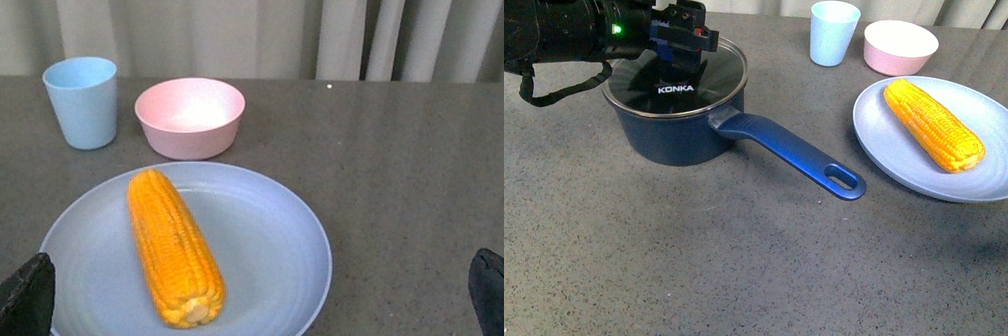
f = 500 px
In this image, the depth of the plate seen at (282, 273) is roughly 0.398 m.
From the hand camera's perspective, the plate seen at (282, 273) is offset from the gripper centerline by 0.212 m down.
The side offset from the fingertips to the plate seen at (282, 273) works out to 0.041 m right.
